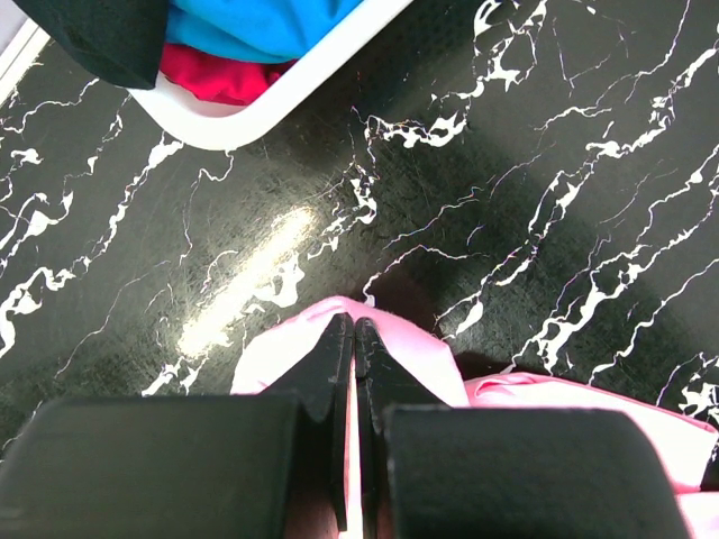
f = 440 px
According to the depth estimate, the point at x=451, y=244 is 29 cm from the camera.
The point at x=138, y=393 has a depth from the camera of 32 cm.
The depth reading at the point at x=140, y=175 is 31 cm.
